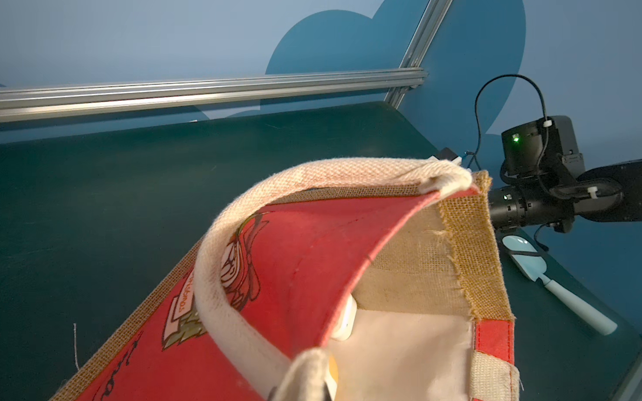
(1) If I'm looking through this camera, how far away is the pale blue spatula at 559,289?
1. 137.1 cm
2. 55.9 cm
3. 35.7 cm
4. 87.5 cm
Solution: 2
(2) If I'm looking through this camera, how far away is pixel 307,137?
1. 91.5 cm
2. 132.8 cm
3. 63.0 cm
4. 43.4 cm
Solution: 3
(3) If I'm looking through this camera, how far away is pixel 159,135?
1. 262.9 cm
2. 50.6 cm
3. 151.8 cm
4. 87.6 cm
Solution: 2
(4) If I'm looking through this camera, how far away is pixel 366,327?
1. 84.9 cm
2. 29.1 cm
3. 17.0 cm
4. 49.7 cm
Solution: 2
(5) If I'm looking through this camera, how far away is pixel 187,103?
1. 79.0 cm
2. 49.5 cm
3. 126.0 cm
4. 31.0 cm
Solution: 2
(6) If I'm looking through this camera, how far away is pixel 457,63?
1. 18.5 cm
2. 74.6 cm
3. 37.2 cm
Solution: 2
